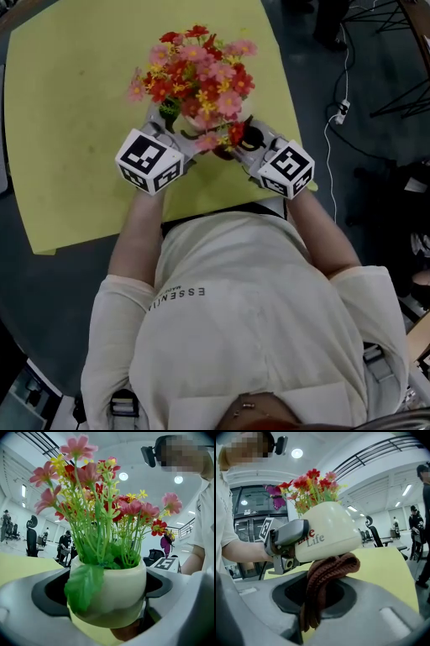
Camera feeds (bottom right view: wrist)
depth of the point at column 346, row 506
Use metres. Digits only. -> 3.61
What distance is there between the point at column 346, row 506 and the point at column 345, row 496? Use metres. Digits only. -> 1.39
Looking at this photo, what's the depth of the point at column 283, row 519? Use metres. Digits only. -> 2.81
